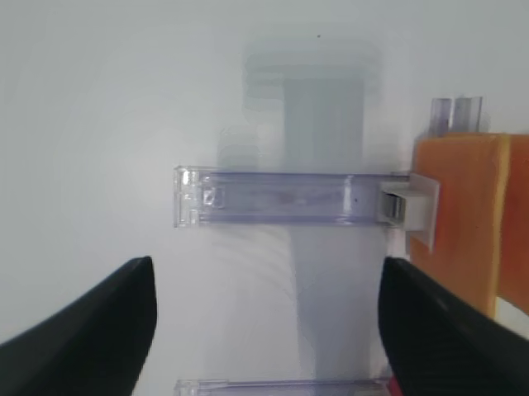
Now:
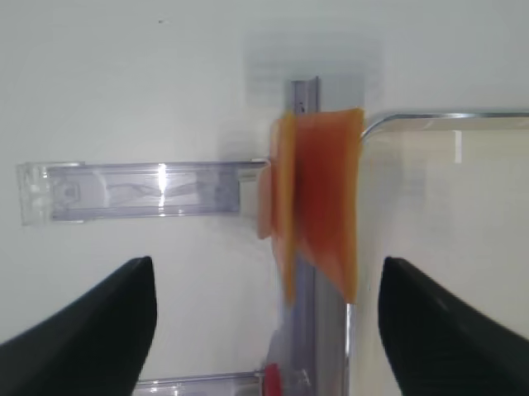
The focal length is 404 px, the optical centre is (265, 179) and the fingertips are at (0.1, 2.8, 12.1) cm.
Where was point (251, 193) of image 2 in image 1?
[420, 208]
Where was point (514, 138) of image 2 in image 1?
out of view
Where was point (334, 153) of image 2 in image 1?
out of view
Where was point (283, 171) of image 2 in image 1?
[500, 188]
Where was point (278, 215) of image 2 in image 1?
[474, 234]
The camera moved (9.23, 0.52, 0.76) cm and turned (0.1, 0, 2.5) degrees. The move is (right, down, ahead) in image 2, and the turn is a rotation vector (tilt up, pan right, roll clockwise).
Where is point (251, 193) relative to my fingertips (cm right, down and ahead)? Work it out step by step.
Match in image 1: (420, 208)
Lens distortion: small
Corrected for the turn = (420, 208) rotated by (-0.1, 0, -2.5) degrees = (421, 202)
Shift in x = 421 - 251 = 170 px
Pixels from centre = 421 - 265 = 156 px
Depth = (focal length · move right - pixels from centre · move ahead) / shift = (404 · 9.23 - 156 · 0.76) / 170 = (3728.92 - 118.56) / 170 = 3610.36 / 170 = 21.2 cm
Right of the camera = (x - centre x) · depth / focal length = (251 - 265) · 21.2 / 404 = -0.7 cm
Down from the camera = (y - centre y) · depth / focal length = (193 - 179) · 21.2 / 404 = 0.7 cm
From the fingertips = (right, down, depth) - fingertips = (-0.7, 0.7, 21.2) - (0.1, 2.8, 12.1) = (-0.8, -2.1, 9.1) cm
Between the fingers? no
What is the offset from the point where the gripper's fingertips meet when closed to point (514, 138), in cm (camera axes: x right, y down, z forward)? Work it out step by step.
Match in image 1: out of view, so can't triangulate
Depth by eye ≈ 27.0 cm
Right of the camera ≈ 16.5 cm
Down from the camera ≈ -2.8 cm
From the fingertips = (right, down, depth) - fingertips = (16.5, -2.8, 27.0) - (0.1, 2.8, 12.1) = (16.4, -5.6, 14.9) cm
Between the fingers? no
